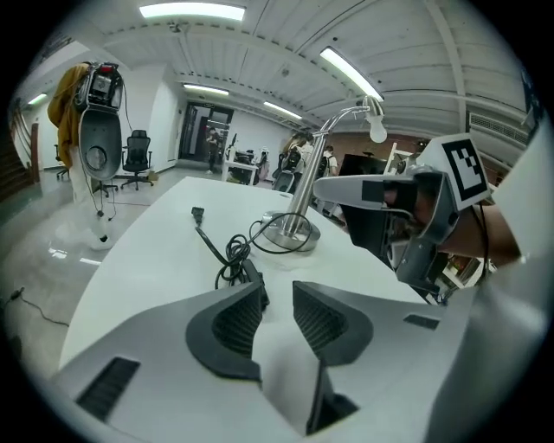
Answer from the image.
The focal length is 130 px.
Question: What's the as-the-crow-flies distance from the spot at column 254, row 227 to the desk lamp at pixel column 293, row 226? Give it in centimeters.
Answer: Just about 8.8 cm.

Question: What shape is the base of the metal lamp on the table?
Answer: The lamp's base is round.

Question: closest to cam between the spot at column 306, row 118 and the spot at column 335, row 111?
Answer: The spot at column 335, row 111 is closest.

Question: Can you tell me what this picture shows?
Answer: A fisheye view past a gripper's jaws shows a white table with a metal lamp and a black cable on it, in a large room with people and office chairs in the background.

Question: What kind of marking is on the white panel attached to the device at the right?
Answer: A black and white square marker

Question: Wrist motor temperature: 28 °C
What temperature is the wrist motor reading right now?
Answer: 28 °C

